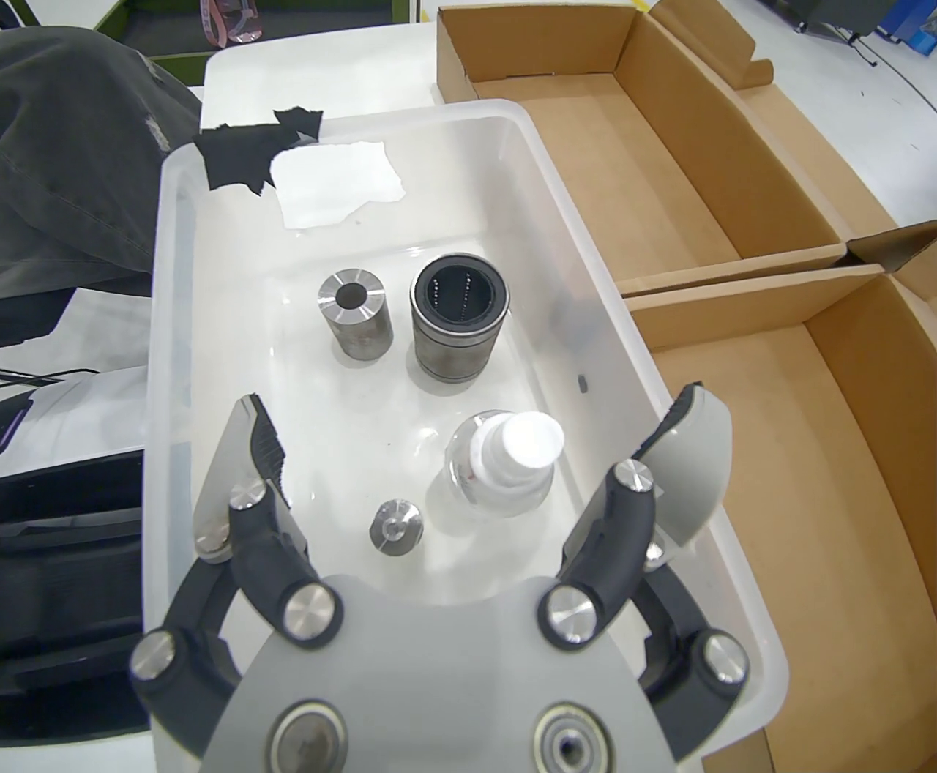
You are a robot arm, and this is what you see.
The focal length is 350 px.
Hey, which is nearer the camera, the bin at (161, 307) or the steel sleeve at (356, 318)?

Between the bin at (161, 307) and the steel sleeve at (356, 318), the one more in the foreground is the bin.

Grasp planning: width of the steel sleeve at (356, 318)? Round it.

To fit around the steel sleeve at (356, 318), the fingers should spread 4 centimetres.

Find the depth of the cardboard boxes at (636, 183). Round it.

The z-distance from the camera to the cardboard boxes at (636, 183) is 31 centimetres.

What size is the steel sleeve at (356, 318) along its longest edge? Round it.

Measured along its longest side, the steel sleeve at (356, 318) is about 6 centimetres.

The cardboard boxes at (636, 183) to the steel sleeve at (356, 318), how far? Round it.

As the crow flies, the cardboard boxes at (636, 183) to the steel sleeve at (356, 318) is 29 centimetres.

